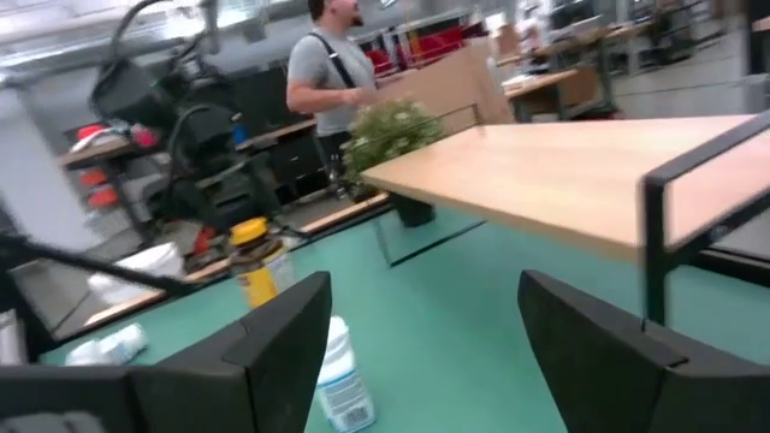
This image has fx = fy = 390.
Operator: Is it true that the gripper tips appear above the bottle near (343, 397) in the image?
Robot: yes
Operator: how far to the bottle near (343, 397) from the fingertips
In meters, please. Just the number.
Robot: 0.224
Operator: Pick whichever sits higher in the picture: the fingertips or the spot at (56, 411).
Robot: the fingertips
